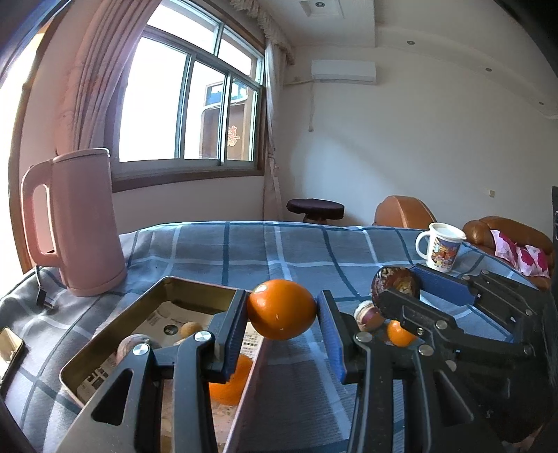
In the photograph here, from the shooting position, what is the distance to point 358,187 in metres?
2.42

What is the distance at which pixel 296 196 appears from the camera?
8.945 ft

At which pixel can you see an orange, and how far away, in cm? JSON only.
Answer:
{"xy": [281, 309], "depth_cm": 10.2}

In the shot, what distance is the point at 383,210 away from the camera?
1.77 meters

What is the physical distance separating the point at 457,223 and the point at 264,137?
2636mm

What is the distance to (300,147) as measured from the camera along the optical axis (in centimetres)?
251.8

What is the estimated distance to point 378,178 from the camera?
229.6cm

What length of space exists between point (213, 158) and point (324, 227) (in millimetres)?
1621

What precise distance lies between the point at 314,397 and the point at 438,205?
9.115ft

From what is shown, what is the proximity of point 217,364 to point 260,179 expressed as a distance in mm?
2497

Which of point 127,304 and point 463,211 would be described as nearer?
point 127,304

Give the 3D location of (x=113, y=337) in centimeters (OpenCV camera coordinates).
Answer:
(-16.6, 9.7, 14.8)

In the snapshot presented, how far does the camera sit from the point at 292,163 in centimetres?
261.6

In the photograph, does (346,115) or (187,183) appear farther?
(346,115)

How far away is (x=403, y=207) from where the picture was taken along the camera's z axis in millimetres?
1311

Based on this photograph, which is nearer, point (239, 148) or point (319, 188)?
point (239, 148)

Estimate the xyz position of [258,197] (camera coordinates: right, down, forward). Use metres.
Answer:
(-0.260, -0.501, 2.470)

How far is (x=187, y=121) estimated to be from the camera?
1322 millimetres
